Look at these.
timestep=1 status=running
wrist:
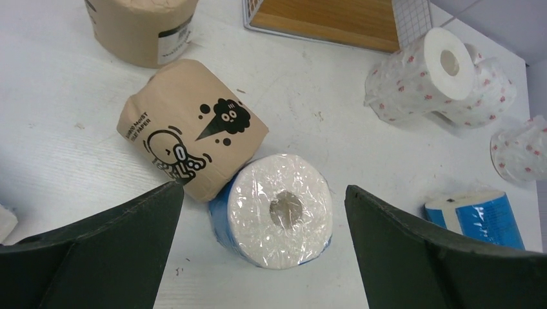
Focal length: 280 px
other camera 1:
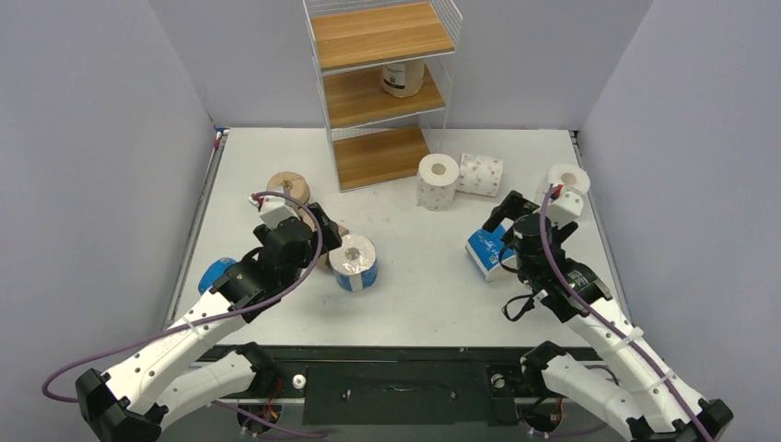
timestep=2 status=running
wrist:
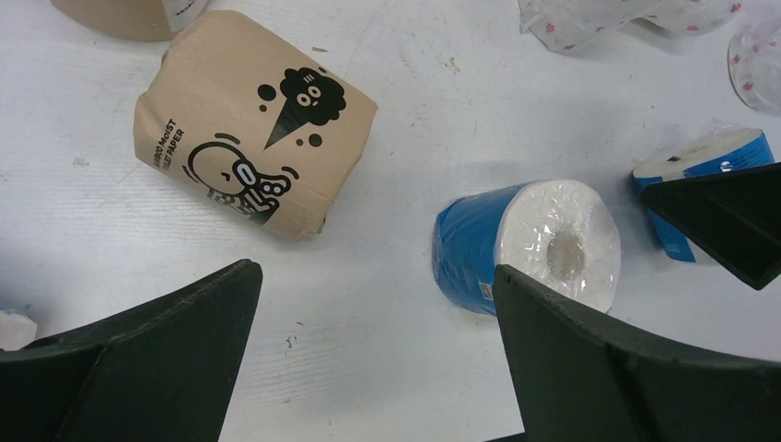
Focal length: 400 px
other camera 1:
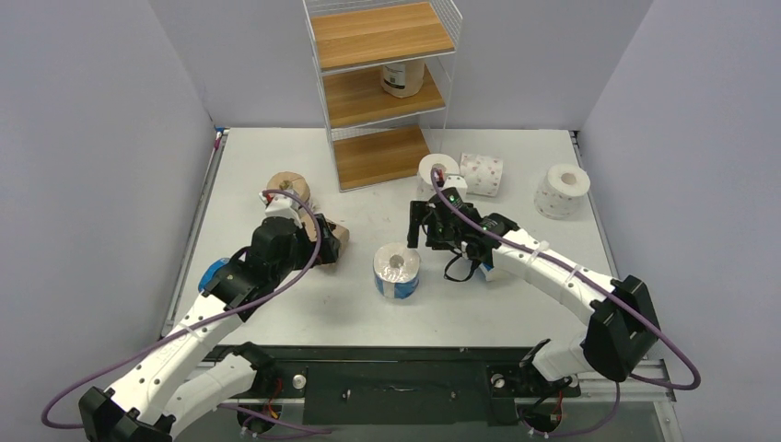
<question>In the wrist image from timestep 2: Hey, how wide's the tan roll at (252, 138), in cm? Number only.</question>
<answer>11</answer>
